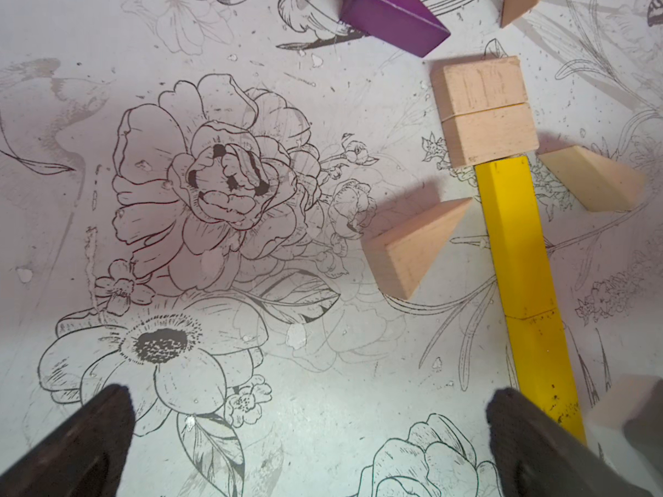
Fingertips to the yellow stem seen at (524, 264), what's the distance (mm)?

My estimate: 185 mm.

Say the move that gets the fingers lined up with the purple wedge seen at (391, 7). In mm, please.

42 mm right and 85 mm up to line up with the purple wedge seen at (391, 7).

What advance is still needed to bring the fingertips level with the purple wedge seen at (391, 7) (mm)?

It's 157 mm.

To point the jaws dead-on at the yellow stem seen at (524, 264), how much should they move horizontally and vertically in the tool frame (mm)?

To center the yellow stem seen at (524, 264) on the tool axis, the gripper moves 130 mm right and 47 mm down.

